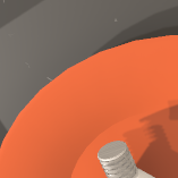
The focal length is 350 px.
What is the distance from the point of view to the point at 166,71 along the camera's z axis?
182 millimetres

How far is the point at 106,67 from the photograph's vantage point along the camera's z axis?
0.583 feet

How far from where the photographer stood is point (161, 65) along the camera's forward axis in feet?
0.588

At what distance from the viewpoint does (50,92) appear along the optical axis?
0.594ft
